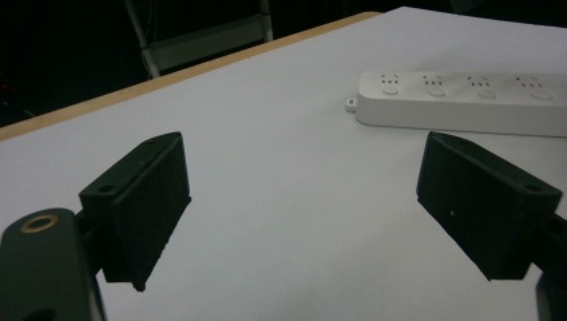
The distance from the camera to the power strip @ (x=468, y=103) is 26 cm.
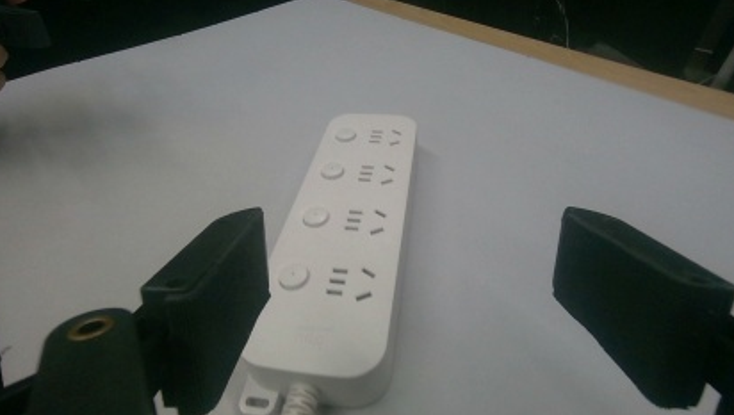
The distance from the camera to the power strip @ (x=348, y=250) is 20 cm.
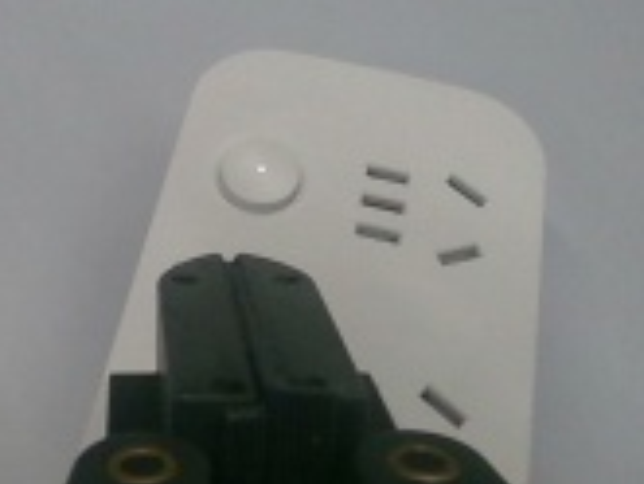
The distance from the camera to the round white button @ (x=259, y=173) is 16 cm.
